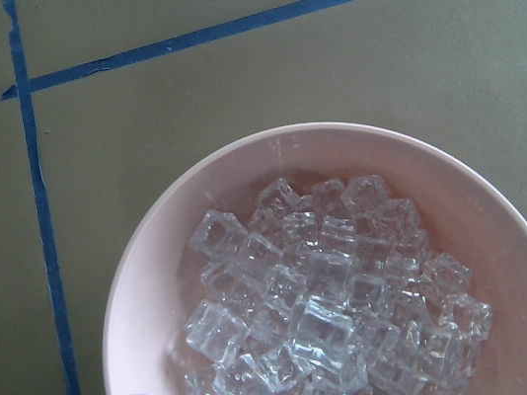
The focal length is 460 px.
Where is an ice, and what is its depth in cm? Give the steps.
Pixel: (215, 333)
Endpoints: (202, 352), (229, 312)
Span in pixels = √((229 - 202)² + (352 - 312)²) = 48 px
Real span ≈ 2.5 cm
Depth = focal length · real span / span in pixels = 460 · 2.5 / 48 = 24.0 cm
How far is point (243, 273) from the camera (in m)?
0.258
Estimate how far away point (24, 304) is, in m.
0.324
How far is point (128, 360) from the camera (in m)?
0.225
